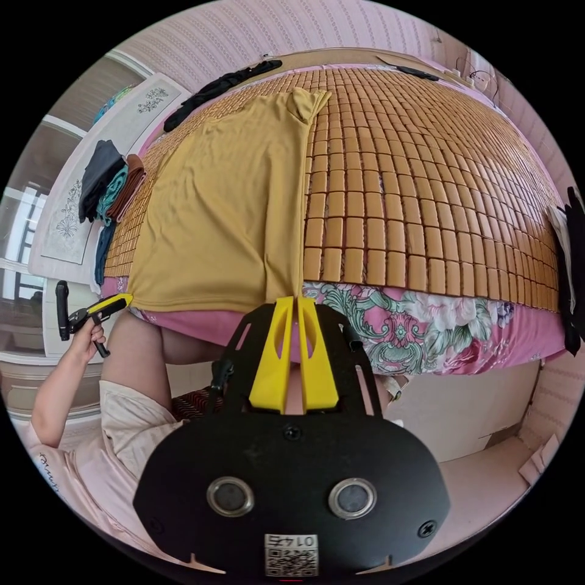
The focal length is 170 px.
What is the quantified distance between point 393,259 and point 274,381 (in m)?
0.17

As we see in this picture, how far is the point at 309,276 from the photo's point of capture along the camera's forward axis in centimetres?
19.5

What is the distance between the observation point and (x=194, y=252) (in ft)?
0.83

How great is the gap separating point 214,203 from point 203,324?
20.6cm

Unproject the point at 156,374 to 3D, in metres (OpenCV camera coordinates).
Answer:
(-0.360, 0.196, 0.336)

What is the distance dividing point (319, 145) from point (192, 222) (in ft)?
0.84

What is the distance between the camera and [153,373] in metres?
0.33

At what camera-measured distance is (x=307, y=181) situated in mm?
211

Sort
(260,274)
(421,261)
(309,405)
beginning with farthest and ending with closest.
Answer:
(260,274) > (421,261) > (309,405)

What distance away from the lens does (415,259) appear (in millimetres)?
160

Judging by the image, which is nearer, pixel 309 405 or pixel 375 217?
pixel 309 405

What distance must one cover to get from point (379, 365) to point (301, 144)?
1.128 ft

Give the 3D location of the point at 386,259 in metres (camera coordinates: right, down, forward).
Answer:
(0.103, -0.045, 0.171)

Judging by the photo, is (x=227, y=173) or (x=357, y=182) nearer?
(x=357, y=182)

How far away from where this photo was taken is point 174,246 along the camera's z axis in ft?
0.89

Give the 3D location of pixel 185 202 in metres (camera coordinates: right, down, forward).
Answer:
(-0.229, -0.205, 0.285)

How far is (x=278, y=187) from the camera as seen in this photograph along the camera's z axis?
0.21m

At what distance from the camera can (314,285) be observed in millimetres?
198

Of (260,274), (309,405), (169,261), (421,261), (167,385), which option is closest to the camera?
(309,405)

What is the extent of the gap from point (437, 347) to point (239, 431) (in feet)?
0.70

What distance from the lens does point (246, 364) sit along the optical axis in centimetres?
7.2

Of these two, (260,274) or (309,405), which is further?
(260,274)

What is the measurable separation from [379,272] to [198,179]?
0.39 m
